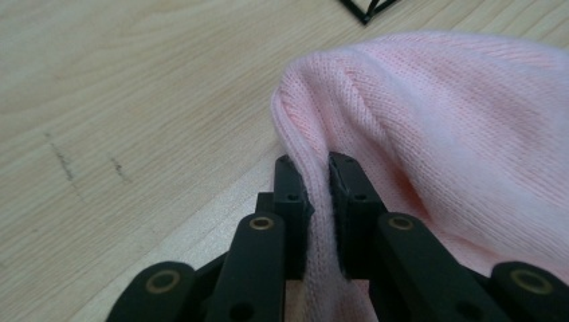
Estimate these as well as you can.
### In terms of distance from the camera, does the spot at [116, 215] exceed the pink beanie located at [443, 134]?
yes

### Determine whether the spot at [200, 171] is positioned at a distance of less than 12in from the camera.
yes

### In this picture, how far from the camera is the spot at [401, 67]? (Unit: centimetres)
12.1cm

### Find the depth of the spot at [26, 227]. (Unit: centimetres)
13.1cm

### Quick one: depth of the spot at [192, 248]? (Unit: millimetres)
128mm

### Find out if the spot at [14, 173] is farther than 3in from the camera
yes

